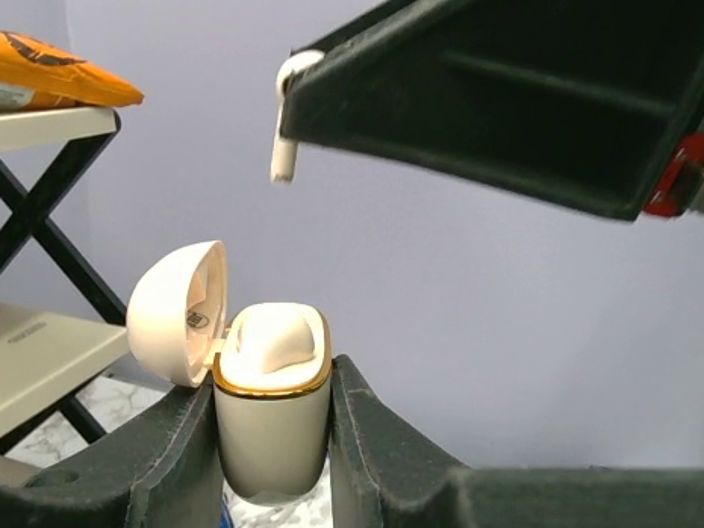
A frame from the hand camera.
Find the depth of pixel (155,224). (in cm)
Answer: 83.3 centimeters.
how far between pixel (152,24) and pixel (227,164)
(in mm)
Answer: 198 millimeters.
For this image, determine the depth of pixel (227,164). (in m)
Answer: 0.774 meters.
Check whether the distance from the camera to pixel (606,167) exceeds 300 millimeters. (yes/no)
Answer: No.
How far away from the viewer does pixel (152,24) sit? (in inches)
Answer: 29.4 inches.
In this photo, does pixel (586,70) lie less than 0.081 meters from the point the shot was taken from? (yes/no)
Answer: No.
